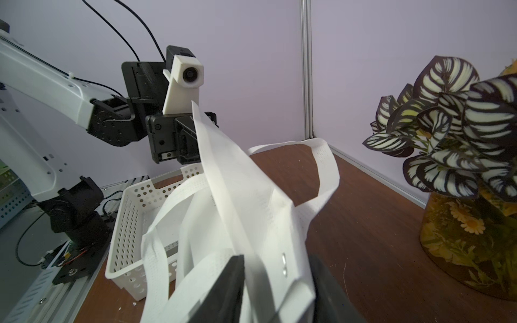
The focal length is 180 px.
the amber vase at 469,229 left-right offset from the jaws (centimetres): right 28.1
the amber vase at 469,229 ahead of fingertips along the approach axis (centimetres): 12.7
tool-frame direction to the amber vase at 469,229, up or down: down
